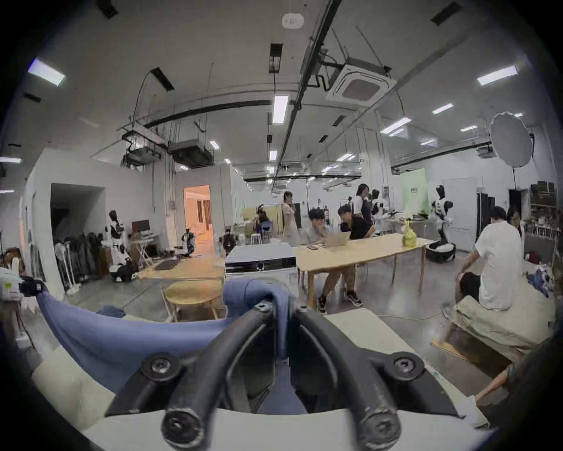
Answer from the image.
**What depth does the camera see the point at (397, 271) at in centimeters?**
About 247 centimeters from the camera.

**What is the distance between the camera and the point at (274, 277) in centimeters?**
129 centimeters or so.

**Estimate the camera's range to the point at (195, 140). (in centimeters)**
Roughly 416 centimeters.

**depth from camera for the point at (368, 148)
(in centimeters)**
Roughly 536 centimeters from the viewpoint.

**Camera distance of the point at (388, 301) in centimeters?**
Depth: 170 centimeters.

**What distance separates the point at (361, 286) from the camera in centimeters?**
Roughly 223 centimeters.

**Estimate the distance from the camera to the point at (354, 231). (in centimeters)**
Around 229 centimeters.

